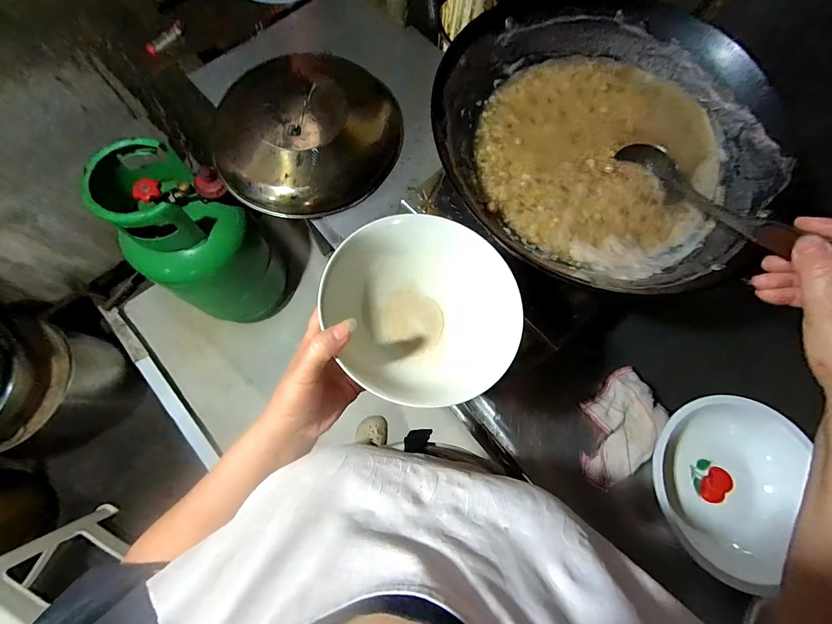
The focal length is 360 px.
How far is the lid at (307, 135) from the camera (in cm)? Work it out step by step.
Edges: (211, 135), (403, 135)
Actual span ≈ 33.0 cm
Apparent span = 403 − 211 = 192 px
Depth = focal length × actual span / apparent span = 360 × 33.0 / 192 = 61.9 cm
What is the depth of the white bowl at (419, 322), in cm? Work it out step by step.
Edges: (317, 310), (523, 310)
Actual span ≈ 19.4 cm
Apparent span = 523 − 317 = 206 px
Depth = focal length × actual span / apparent span = 360 × 19.4 / 206 = 33.9 cm
